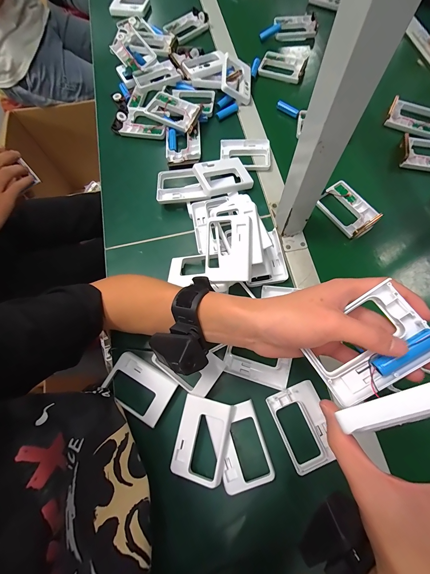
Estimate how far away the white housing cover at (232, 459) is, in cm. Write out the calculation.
Endpoints: (233, 406), (259, 486)
Real size ≈ 10.6 cm
Apparent size = √((259 - 233)² + (486 - 406)²) = 84 px
Focal length ≈ 260 px
Depth = focal length · real size / apparent size = 260 · 10.6 / 84 = 32.8 cm
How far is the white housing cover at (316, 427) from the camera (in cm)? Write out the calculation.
Endpoints: (287, 388), (321, 466)
Real size ≈ 11.2 cm
Apparent size = √((321 - 287)² + (466 - 388)²) = 85 px
Depth = focal length · real size / apparent size = 260 · 11.2 / 85 = 34.3 cm
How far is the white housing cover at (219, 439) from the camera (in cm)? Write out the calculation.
Endpoints: (213, 400), (194, 482)
Real size ≈ 10.6 cm
Apparent size = √((213 - 194)² + (482 - 400)²) = 84 px
Depth = focal length · real size / apparent size = 260 · 10.6 / 84 = 32.8 cm
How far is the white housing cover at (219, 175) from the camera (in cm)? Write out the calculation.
Endpoints: (198, 181), (247, 171)
Real size ≈ 8.8 cm
Apparent size = √((247 - 198)² + (181 - 171)²) = 50 px
Depth = focal length · real size / apparent size = 260 · 8.8 / 50 = 45.8 cm
